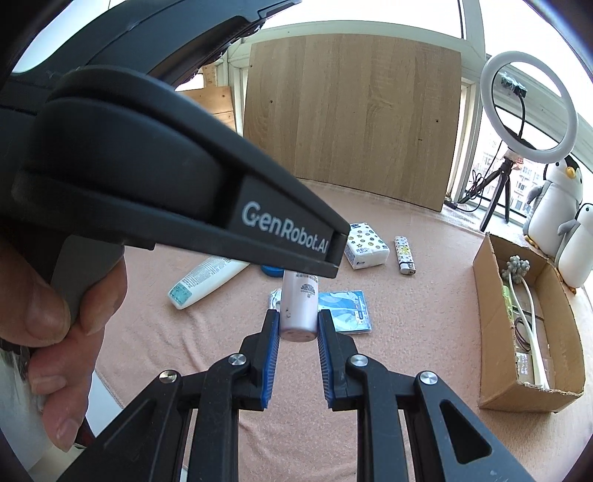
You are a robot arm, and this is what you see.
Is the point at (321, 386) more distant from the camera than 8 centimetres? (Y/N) Y
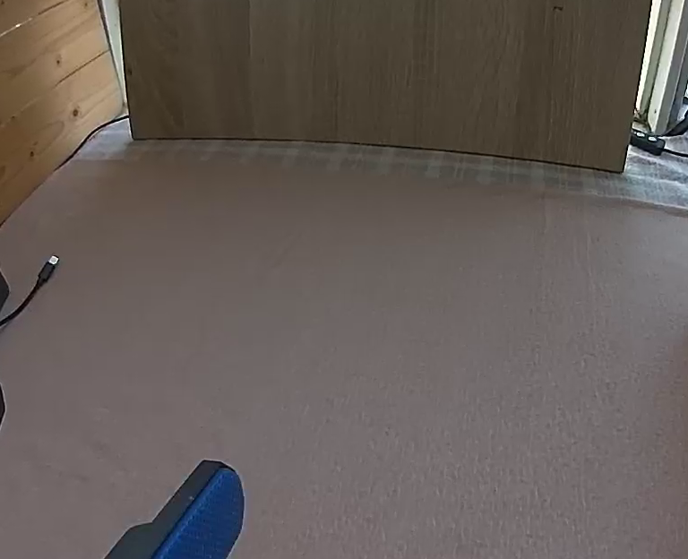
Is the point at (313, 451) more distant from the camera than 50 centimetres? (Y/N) N
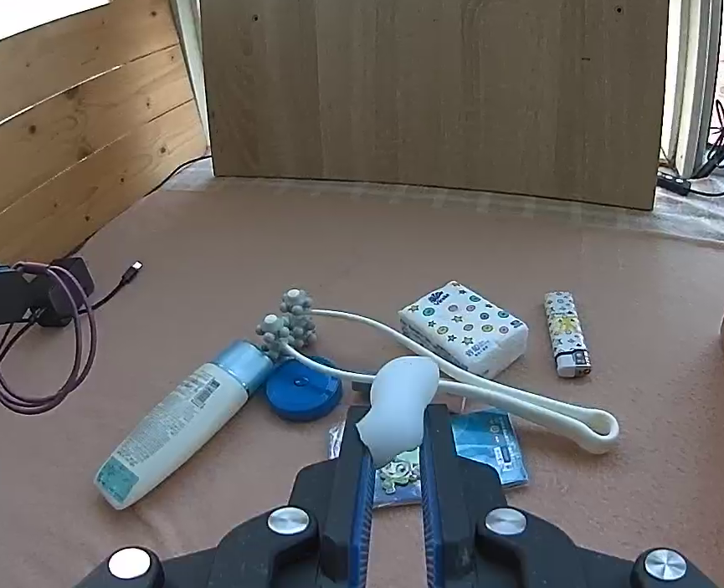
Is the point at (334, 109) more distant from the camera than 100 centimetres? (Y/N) N
